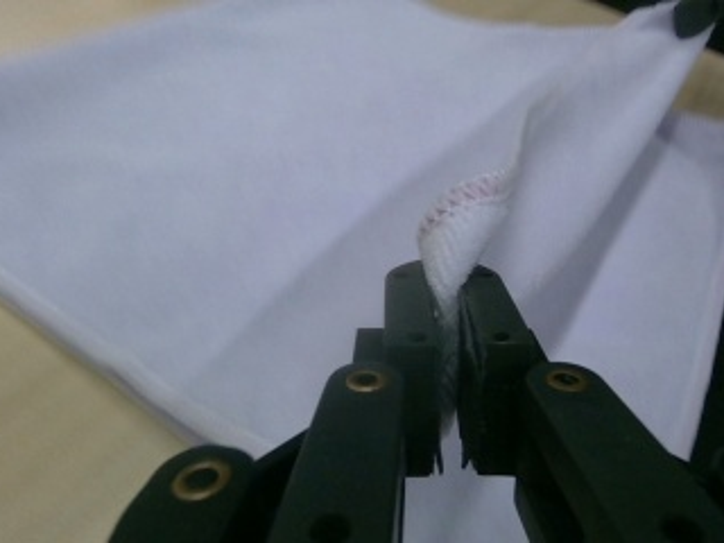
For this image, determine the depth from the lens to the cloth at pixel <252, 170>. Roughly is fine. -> Approximately 30 centimeters.
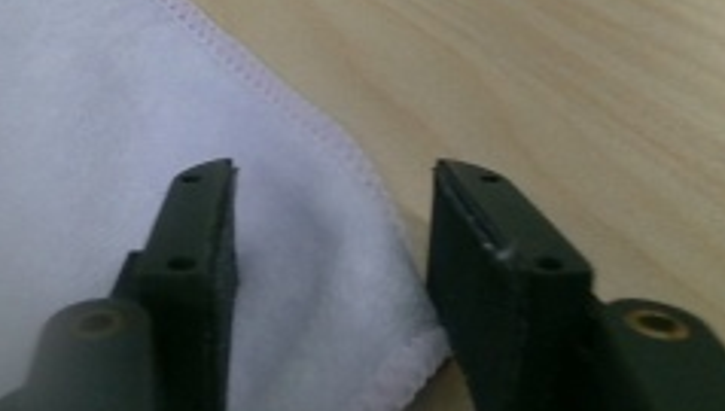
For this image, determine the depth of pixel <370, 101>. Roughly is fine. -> Approximately 13 centimeters.
